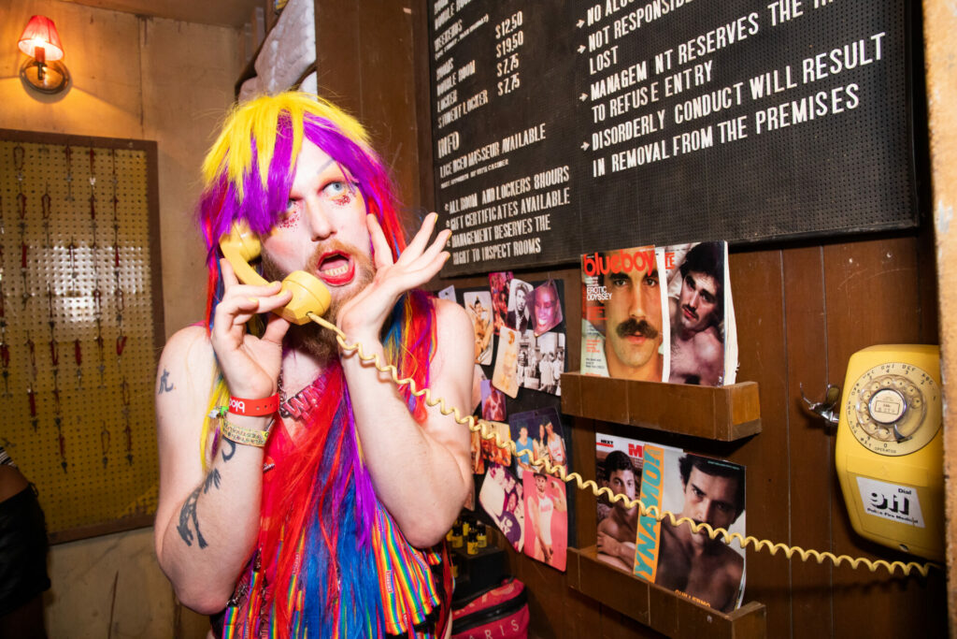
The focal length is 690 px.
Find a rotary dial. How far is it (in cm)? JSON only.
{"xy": [893, 409], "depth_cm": 67.0}
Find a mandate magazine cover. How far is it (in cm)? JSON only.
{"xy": [679, 542], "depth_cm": 92.6}
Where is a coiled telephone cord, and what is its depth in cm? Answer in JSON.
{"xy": [603, 489], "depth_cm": 85.4}
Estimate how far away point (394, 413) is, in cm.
72.2
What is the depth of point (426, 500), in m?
0.741
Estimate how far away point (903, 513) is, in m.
0.662
